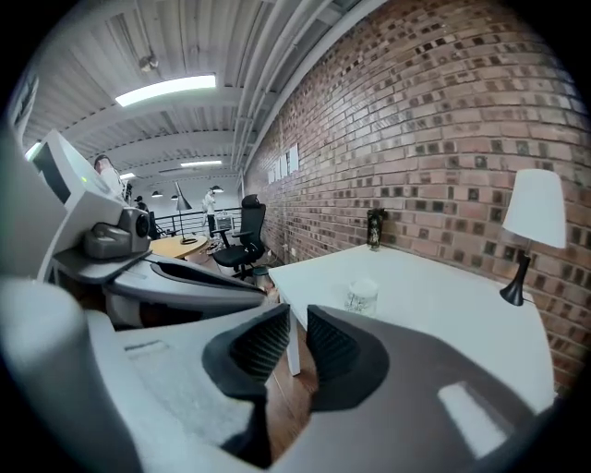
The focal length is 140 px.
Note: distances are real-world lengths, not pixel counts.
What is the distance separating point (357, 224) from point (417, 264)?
1.483ft

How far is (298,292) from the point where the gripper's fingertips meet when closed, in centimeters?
29.7

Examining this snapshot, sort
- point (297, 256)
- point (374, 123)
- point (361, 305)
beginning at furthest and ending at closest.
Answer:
point (297, 256) > point (374, 123) > point (361, 305)

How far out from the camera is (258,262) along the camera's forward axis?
95.41 inches

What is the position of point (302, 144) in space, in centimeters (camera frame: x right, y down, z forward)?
(5.7, -93.5, 130.3)

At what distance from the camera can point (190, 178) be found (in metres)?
4.00

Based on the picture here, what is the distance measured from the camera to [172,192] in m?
3.84

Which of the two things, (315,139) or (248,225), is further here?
(248,225)

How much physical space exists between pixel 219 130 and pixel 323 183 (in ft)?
12.06

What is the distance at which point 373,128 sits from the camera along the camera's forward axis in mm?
621

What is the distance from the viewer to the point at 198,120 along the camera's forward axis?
2223 millimetres

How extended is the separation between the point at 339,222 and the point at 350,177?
1.074 ft

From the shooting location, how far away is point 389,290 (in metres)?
0.35

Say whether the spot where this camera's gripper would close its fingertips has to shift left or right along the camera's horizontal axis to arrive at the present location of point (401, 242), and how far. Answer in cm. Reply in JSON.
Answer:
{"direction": "right", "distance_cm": 53.5}

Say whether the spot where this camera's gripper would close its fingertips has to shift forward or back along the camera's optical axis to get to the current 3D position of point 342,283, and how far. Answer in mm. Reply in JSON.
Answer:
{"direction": "forward", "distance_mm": 305}

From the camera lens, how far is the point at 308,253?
58.46 inches

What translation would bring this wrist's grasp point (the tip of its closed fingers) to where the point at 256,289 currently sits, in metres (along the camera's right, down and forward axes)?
(-0.027, -0.007, 0.002)

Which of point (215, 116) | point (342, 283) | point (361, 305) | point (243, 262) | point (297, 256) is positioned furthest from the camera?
point (215, 116)

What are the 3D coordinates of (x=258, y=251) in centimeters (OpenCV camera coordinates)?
(-49.0, 21.9, 171.3)

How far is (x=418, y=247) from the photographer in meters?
0.53

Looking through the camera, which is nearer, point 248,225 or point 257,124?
point 248,225

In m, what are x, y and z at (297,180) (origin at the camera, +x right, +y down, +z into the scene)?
(0.010, -0.603, 1.500)

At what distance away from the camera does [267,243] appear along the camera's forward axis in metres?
3.12

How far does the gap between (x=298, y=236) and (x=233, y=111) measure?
2.98 metres

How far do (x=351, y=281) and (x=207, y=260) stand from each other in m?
2.98

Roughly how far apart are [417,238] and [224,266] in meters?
1.68

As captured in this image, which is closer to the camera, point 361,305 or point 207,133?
point 361,305
